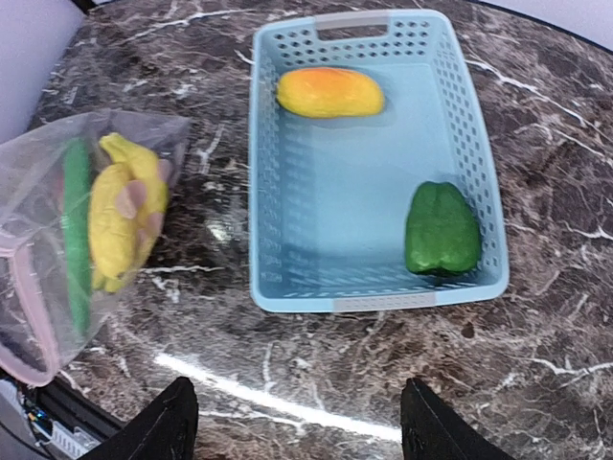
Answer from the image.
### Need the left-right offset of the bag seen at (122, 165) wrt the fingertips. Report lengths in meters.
left by 0.180 m

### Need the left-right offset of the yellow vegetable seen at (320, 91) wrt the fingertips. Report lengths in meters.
right by 0.022 m

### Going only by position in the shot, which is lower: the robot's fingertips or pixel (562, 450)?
pixel (562, 450)

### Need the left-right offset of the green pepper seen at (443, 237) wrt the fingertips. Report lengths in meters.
right by 0.120 m

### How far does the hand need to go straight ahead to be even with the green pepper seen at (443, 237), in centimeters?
about 16.6 cm

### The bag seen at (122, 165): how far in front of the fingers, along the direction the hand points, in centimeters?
about 23.4 cm

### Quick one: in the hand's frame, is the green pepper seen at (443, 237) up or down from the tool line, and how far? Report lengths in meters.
down by 0.027 m

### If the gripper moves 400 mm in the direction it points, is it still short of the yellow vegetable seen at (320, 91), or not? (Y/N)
N

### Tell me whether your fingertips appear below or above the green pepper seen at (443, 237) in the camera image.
below

